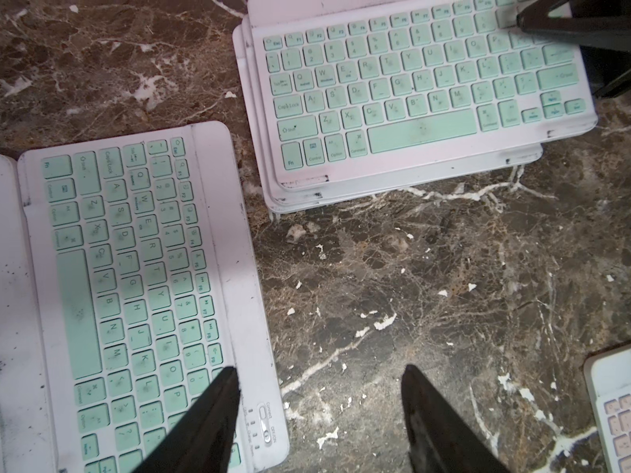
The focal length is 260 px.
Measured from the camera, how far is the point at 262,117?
0.665 feet

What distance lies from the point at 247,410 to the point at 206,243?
119 millimetres

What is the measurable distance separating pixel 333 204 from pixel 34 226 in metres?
0.22

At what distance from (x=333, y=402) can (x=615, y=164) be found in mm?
353

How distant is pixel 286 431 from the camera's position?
20.2 centimetres

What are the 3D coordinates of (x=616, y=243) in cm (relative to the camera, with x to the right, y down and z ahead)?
(29.7, 0.6, 25.8)

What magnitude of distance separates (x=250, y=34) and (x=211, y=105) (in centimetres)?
6.1

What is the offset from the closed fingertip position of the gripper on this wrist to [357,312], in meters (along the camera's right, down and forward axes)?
(0.033, 0.010, 0.124)

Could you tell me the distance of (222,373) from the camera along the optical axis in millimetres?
90

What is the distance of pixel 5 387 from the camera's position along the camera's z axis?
180mm

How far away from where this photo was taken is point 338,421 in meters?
0.21

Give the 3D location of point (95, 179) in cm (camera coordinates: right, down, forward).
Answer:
(-16.2, -4.0, 19.7)

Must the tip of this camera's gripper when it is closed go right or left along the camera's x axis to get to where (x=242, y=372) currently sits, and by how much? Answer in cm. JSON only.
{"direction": "left", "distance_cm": 5.5}

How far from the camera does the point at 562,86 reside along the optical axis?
0.664ft

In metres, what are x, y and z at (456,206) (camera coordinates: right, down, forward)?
(0.129, -0.026, 0.240)

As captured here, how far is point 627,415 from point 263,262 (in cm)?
35.0

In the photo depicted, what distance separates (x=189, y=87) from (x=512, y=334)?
0.34m

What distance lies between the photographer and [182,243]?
0.662 ft

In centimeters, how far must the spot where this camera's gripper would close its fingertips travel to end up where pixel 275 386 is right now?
12.5

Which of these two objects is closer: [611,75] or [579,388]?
[611,75]

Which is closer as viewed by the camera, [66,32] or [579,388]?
[66,32]

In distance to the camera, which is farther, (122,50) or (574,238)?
(574,238)

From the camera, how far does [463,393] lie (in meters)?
0.23

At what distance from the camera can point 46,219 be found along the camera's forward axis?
0.19m

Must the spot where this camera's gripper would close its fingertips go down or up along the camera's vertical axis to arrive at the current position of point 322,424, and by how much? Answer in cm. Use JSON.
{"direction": "down", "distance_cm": 8.8}
